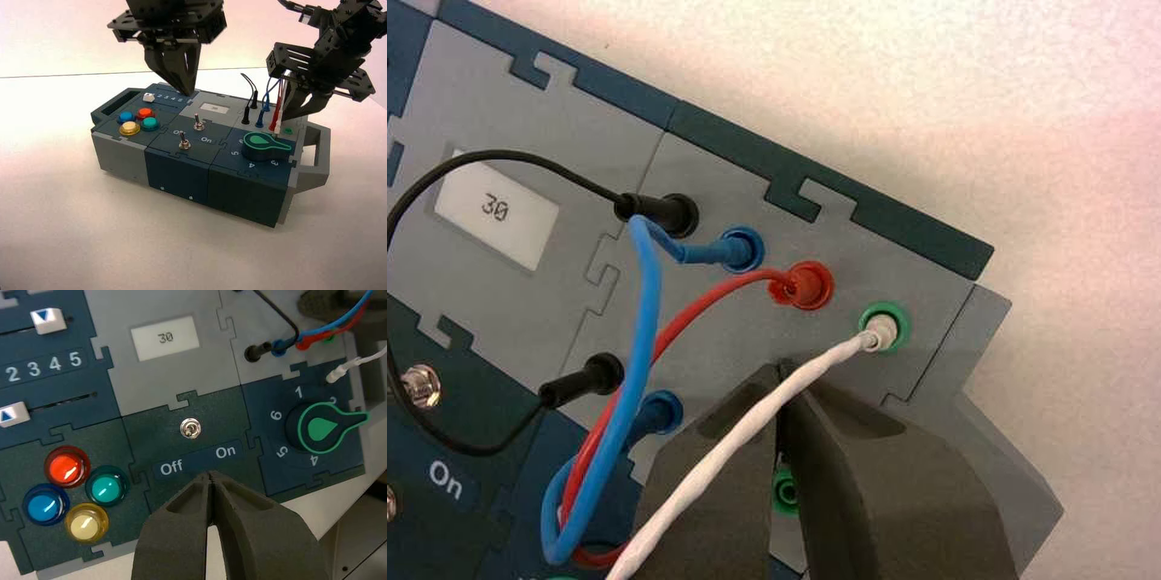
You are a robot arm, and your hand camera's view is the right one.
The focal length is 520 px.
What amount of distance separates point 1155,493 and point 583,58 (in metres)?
0.207

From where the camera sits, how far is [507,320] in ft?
0.565

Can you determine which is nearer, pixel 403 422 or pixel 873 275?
pixel 873 275

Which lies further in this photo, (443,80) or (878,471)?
(443,80)

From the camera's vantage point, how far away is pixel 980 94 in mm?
145

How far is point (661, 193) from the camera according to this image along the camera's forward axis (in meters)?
0.154

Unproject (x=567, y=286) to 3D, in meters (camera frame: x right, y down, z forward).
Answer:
(-0.068, -0.001, 0.165)

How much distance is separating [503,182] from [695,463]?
138 millimetres

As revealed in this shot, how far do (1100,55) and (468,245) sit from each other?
0.661 ft

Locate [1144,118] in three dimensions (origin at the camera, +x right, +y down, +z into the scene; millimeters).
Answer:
(96, -45, 137)

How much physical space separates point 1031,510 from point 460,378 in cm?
18.6

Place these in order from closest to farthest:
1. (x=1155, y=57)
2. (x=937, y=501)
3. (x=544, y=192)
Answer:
(x=937, y=501) → (x=1155, y=57) → (x=544, y=192)

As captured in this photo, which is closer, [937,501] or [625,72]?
[937,501]

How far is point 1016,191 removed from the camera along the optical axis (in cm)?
14.5

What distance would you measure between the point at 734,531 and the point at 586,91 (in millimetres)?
141

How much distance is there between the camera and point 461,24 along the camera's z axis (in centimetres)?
16.8

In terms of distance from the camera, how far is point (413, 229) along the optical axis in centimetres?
18.0

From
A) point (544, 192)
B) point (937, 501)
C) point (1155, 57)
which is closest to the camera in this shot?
point (937, 501)

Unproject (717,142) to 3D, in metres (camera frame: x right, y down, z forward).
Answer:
(-0.017, -0.043, 0.149)

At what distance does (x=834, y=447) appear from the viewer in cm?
8.9

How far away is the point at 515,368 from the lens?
0.566 ft

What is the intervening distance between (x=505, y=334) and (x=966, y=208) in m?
0.154

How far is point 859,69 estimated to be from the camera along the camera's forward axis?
15.2 cm
